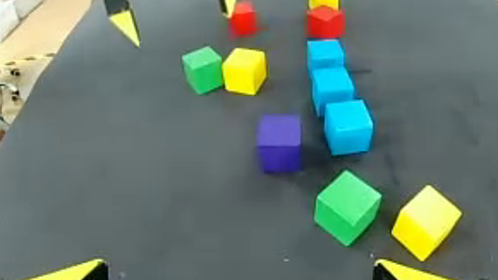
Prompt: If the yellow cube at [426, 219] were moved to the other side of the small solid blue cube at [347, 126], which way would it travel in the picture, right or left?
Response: Left

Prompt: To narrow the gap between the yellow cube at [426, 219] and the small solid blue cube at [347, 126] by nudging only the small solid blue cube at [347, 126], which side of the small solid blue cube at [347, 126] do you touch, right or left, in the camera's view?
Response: Left

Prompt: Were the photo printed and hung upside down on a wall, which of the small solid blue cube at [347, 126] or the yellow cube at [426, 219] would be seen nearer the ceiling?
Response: The yellow cube

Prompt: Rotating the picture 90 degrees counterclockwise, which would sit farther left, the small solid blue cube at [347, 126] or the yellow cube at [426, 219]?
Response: The small solid blue cube

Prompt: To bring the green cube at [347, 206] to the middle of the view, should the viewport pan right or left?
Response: Right

